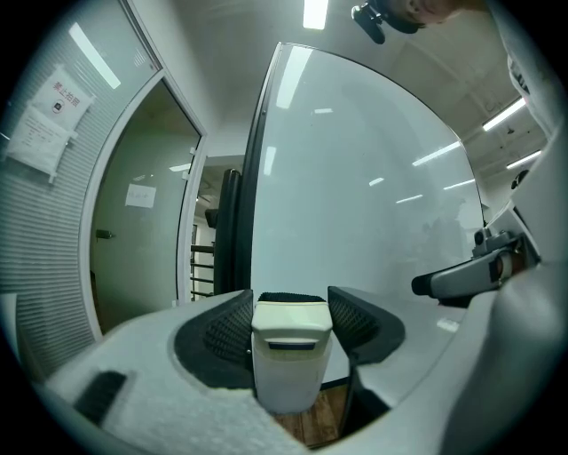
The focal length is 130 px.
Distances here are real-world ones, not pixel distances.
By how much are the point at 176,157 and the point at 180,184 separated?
280 millimetres

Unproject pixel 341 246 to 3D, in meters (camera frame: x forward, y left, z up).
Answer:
(0.160, -0.069, -0.024)

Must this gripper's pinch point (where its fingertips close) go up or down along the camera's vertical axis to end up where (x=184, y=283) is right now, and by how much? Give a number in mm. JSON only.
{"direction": "down", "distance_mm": 559}

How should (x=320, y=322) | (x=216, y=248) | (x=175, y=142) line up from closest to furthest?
(x=320, y=322) → (x=216, y=248) → (x=175, y=142)

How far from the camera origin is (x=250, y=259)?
5.61 inches

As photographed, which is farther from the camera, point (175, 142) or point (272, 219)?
point (175, 142)

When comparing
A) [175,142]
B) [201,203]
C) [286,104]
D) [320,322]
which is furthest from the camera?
[201,203]

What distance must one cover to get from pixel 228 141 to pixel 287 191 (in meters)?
1.80

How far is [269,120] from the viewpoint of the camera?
16.8cm

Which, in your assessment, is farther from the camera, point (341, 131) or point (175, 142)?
point (175, 142)

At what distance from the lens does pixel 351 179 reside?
6.84 inches

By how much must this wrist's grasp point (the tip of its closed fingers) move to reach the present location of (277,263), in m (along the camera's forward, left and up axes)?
(0.037, 0.018, 0.012)

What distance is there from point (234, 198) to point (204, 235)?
427.3 centimetres

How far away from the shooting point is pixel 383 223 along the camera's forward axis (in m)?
0.17

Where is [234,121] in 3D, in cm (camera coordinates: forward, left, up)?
(146.6, 69.5, 142.9)

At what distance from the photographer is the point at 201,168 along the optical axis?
1.37m

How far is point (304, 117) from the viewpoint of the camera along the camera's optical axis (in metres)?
0.18

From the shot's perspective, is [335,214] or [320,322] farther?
[335,214]

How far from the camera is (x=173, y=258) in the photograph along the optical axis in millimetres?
1155

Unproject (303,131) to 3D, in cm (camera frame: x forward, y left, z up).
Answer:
(17.3, -2.5, 14.3)

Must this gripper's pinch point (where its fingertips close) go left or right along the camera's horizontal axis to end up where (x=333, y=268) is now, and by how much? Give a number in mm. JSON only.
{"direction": "right", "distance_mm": 50}

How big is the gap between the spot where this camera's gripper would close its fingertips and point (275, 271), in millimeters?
41

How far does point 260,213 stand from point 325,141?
0.474 feet

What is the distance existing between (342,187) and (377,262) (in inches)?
4.63

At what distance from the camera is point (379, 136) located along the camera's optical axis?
19.6 cm

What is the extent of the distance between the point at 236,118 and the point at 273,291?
214.5cm

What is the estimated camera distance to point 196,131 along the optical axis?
1.20m
